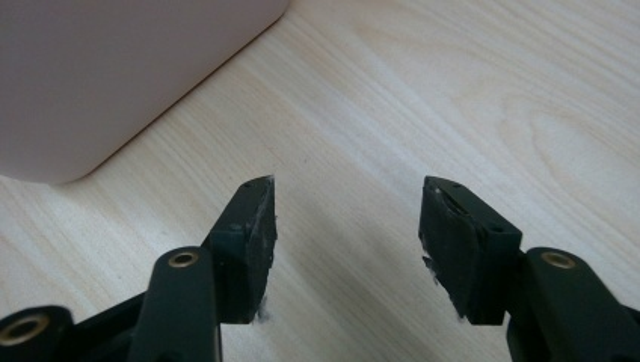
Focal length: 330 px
**Question:** Can you tell how far the surface at (40, 187) is from the camera?
**Answer:** 13.8 centimetres

**Question:** what depth is the surface at (455, 322) at
**Answer:** 11.6 centimetres

**Question:** Depth comparison between the surface at (523, 97) and the surface at (248, 243): which is farther?
**Answer:** the surface at (523, 97)

**Question:** Say the depth of the surface at (390, 279).
**Answer:** 12.1 centimetres

